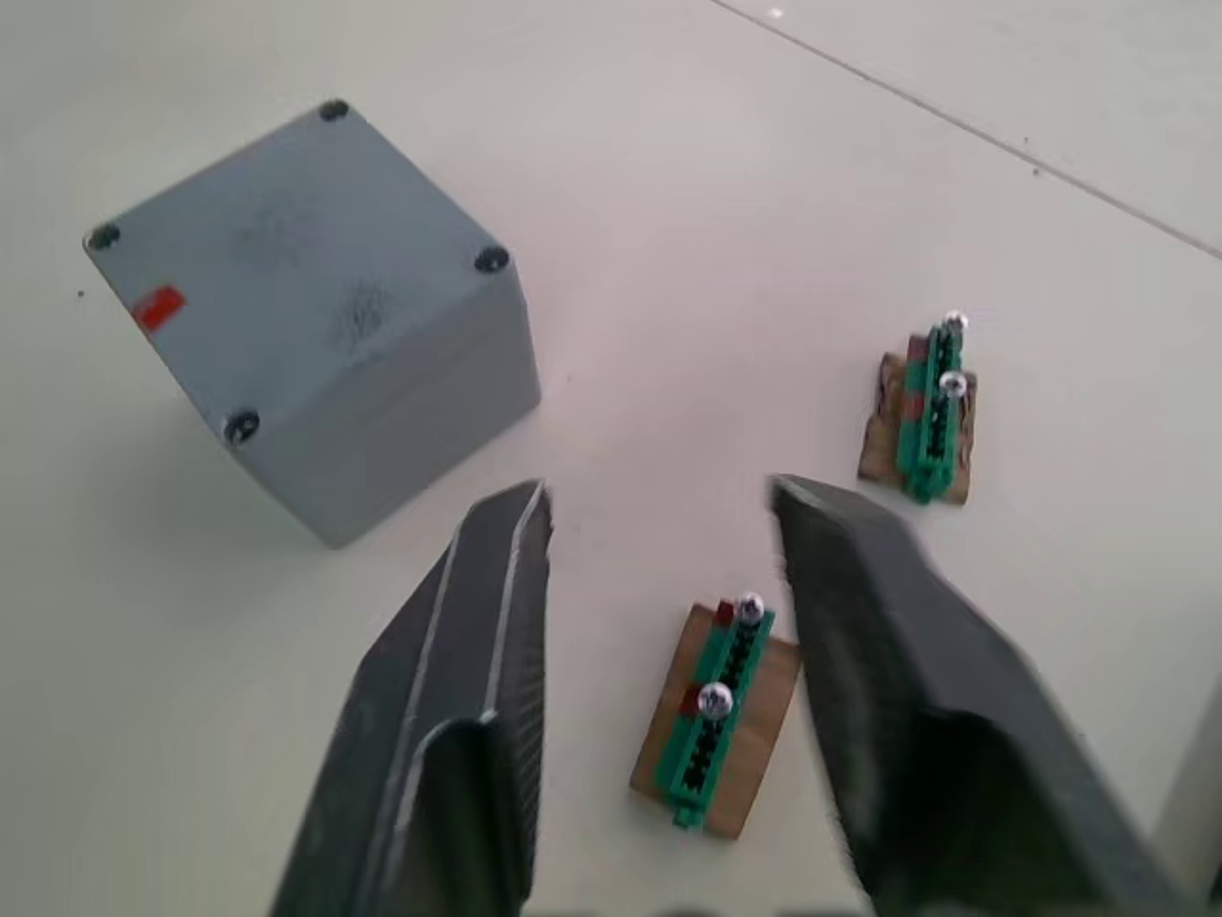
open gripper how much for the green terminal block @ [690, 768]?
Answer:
0.012 meters
